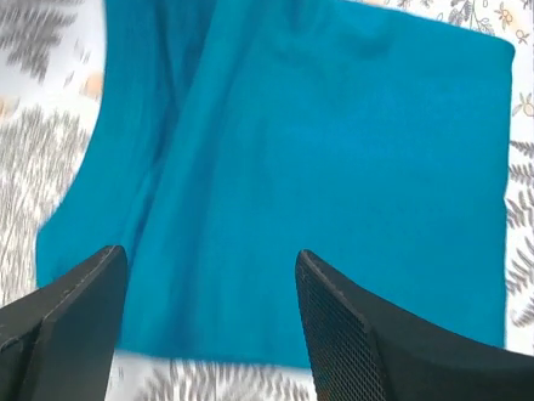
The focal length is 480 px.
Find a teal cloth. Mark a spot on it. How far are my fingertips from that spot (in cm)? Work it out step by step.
Where the fingertips would meet: pixel (206, 259), depth ≈ 14.9 cm
Teal cloth: pixel (282, 118), depth ≈ 24.6 cm
Forward = object depth - fingertip depth = 24.6 - 14.9 = 9.7 cm
Right of the fingertips ≈ 3.8 cm
Down from the fingertips ≈ -6.1 cm
Straight-line distance = √(forward² + right² + down²) = √(9.7² + 3.8² + (-6.1)²) = 12.1 cm
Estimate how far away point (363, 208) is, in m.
0.24
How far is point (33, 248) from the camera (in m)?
0.23
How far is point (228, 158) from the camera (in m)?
0.24
